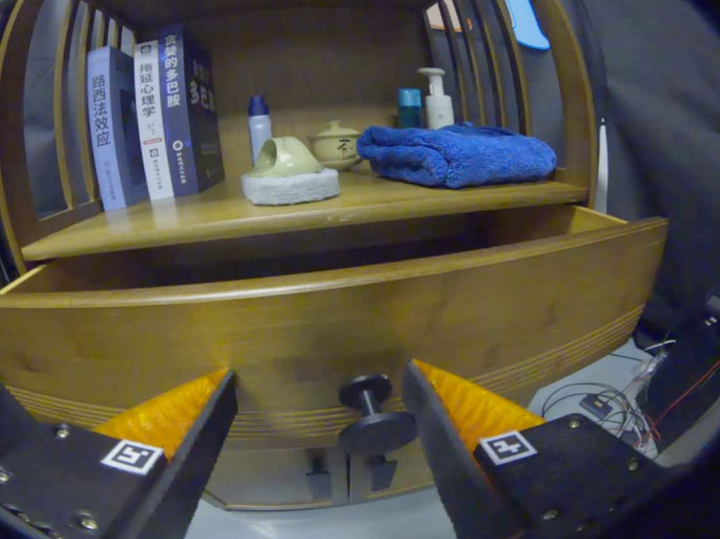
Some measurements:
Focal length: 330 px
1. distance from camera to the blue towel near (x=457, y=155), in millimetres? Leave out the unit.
249
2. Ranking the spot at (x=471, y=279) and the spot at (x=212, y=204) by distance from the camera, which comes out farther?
spot at (x=212, y=204)
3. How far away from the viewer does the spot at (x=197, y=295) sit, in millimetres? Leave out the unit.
129
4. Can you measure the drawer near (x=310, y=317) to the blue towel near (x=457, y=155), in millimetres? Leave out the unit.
199
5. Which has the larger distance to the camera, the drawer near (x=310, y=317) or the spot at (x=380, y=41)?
spot at (x=380, y=41)
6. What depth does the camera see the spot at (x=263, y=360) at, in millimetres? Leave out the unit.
144
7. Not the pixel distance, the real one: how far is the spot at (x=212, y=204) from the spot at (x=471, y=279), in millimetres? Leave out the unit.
240
